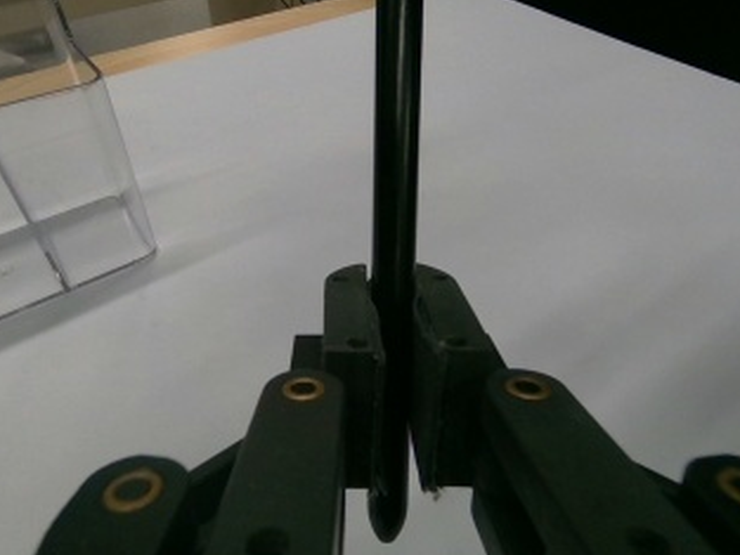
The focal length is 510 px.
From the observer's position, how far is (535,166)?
0.301 m

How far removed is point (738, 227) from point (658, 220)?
3.8 cm

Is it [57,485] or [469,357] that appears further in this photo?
[57,485]

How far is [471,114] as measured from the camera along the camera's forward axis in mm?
340

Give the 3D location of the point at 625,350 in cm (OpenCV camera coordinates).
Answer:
(10.1, 2.9, 21.1)

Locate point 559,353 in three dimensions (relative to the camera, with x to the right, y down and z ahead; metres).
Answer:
(0.074, 0.030, 0.208)

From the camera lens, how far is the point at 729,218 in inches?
10.78

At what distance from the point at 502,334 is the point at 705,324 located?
86 mm

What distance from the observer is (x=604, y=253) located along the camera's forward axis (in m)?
0.251

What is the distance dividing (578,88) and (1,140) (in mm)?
355

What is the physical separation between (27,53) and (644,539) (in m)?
0.247

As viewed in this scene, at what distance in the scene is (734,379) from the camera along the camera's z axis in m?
0.204

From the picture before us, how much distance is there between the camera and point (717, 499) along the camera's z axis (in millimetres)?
56

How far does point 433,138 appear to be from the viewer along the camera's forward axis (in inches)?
12.51

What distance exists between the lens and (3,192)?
0.171 m

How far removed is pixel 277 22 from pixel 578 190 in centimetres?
34.7

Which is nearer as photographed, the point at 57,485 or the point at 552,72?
the point at 57,485

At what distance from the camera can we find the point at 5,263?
187mm

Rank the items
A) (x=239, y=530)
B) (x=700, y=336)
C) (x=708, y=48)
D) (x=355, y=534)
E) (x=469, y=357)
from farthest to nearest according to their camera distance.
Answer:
1. (x=708, y=48)
2. (x=700, y=336)
3. (x=355, y=534)
4. (x=469, y=357)
5. (x=239, y=530)

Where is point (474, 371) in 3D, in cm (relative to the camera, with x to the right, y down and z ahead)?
(1.4, 1.3, 7.3)

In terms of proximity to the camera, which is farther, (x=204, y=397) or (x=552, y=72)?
(x=552, y=72)

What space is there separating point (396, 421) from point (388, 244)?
3.0 cm

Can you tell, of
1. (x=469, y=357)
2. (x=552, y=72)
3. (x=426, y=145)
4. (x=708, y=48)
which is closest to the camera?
(x=469, y=357)
